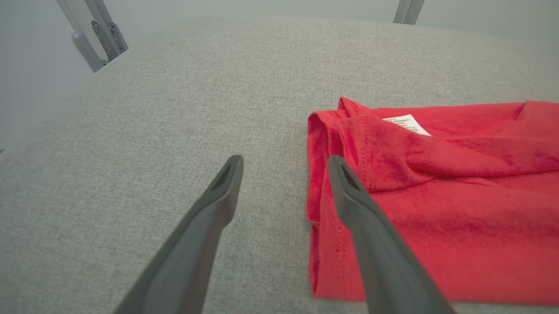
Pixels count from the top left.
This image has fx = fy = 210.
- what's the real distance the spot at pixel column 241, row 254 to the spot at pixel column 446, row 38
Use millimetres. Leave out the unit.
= 382
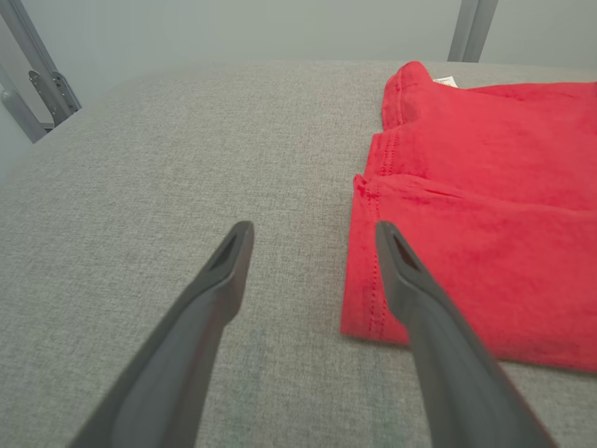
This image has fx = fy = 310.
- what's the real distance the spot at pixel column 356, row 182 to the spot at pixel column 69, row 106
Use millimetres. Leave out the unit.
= 972
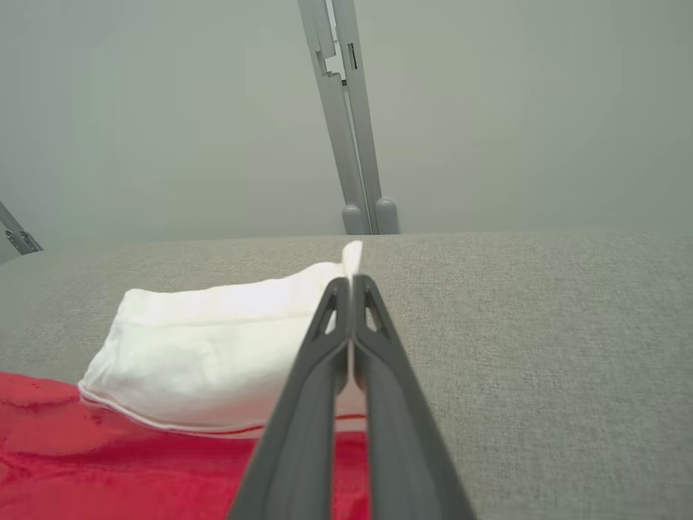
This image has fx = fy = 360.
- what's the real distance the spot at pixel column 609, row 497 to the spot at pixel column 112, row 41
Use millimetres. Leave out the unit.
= 812
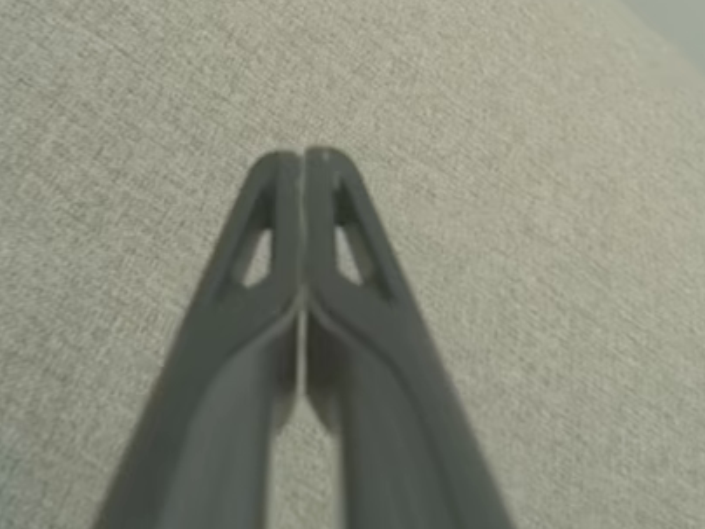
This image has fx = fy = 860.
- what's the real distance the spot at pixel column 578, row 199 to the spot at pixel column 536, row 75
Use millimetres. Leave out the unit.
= 56
